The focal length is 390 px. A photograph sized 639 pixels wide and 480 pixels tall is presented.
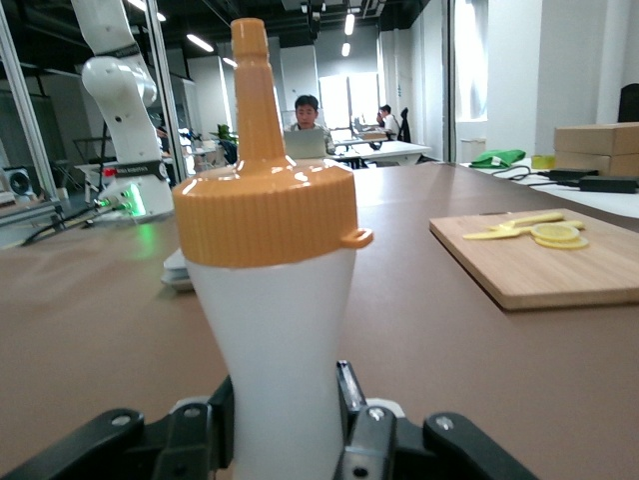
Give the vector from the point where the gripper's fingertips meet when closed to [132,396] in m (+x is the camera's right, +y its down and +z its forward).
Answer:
(-0.136, 0.060, 0.133)

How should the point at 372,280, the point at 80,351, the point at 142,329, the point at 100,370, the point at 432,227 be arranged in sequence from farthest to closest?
1. the point at 432,227
2. the point at 372,280
3. the point at 142,329
4. the point at 80,351
5. the point at 100,370

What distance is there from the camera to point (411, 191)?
106.7cm

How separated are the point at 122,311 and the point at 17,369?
0.119m

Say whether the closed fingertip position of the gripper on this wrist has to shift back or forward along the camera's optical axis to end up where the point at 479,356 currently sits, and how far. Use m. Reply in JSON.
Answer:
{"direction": "forward", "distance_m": 0.143}

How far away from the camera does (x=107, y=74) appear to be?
863 mm

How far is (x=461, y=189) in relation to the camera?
40.61 inches

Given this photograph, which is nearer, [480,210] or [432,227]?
[432,227]

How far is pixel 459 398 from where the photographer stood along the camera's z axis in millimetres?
263

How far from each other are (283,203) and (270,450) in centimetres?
7.1

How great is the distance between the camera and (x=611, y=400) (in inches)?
9.79

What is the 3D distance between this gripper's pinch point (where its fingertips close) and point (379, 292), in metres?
0.290

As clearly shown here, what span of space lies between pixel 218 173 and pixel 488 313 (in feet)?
1.114

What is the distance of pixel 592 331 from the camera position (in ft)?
1.067

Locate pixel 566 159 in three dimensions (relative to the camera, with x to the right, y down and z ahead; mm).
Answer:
(739, -249, 1159)

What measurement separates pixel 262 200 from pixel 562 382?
279mm

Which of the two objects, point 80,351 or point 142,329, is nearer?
point 80,351

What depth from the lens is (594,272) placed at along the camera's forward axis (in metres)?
0.400

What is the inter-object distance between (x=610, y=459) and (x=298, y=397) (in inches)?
8.12

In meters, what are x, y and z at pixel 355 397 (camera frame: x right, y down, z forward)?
(0.011, 0.051, 0.126)

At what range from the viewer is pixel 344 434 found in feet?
0.378

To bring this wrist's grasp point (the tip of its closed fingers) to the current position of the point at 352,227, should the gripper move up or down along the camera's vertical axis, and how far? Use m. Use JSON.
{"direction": "up", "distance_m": 0.063}

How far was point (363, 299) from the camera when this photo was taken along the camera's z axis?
0.430 m

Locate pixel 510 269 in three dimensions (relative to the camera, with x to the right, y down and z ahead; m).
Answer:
(0.210, 0.031, 0.428)

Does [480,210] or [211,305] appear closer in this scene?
[211,305]

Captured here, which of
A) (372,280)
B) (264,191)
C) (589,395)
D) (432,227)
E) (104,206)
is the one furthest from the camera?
(104,206)

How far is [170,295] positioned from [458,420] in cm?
44.7
